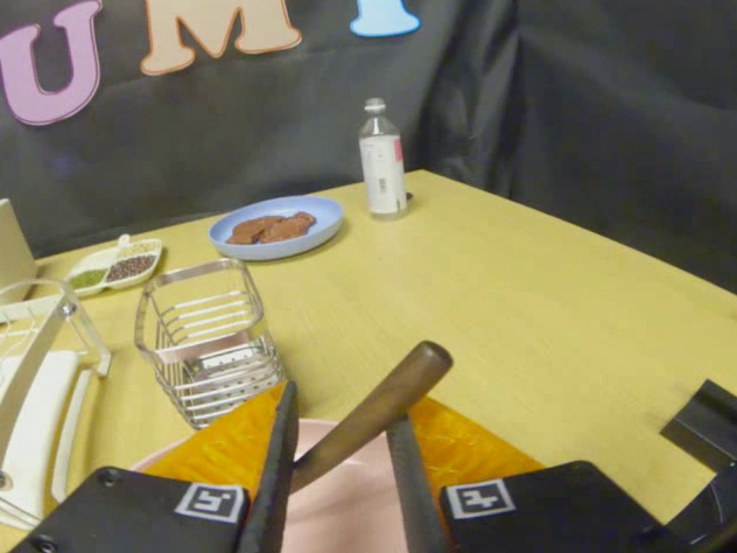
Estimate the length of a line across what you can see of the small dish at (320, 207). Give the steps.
Physical span ≈ 20.5 cm
Edges: (213, 244), (342, 212)
Apparent span = √((342 - 213)² + (244 - 212)²) = 133 px
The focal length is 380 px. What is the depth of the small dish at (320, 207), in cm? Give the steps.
Depth = focal length × physical span / apparent span = 380 × 20.5 / 133 = 58.6 cm
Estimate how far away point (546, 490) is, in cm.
5.9
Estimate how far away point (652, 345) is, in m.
0.23
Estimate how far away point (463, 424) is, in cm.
10.5
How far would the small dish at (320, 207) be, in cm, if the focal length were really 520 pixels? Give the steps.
Depth = focal length × physical span / apparent span = 520 × 20.5 / 133 = 80.2 cm
